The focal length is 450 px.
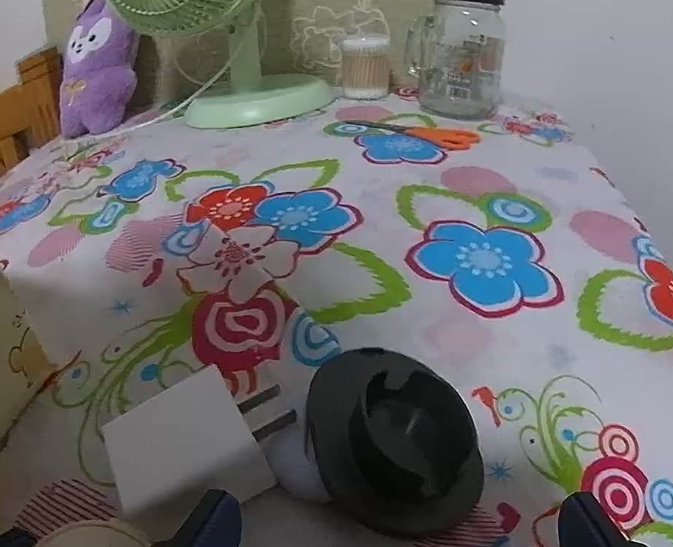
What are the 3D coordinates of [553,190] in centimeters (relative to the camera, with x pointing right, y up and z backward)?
(15.3, 6.7, -29.7)

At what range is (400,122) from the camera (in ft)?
1.381

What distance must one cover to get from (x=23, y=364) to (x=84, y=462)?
0.188 ft

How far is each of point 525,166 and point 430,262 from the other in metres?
0.168

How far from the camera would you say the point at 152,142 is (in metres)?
0.442

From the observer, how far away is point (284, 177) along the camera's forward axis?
1.053 ft

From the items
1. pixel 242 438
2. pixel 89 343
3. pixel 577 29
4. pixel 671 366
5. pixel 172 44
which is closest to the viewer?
pixel 242 438

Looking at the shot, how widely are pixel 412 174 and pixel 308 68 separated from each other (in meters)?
0.343

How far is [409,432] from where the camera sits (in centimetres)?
12.4

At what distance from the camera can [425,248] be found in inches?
9.25

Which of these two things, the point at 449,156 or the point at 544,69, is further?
the point at 544,69

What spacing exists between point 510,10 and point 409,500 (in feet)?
1.877

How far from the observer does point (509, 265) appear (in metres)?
0.220

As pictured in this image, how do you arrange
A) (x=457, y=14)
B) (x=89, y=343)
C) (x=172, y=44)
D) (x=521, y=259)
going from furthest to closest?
(x=172, y=44) → (x=457, y=14) → (x=521, y=259) → (x=89, y=343)

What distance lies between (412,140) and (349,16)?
10.57 inches

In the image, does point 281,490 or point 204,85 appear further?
point 204,85

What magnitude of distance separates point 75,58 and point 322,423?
61.6cm

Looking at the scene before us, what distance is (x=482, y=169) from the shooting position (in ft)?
1.055

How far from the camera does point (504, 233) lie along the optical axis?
24.7cm

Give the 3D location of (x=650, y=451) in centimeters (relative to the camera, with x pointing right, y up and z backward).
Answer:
(11.7, -6.1, -12.6)

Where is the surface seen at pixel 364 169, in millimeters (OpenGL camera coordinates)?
(18, 76, -323)

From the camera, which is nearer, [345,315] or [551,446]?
[551,446]

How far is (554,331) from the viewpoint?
18.0cm
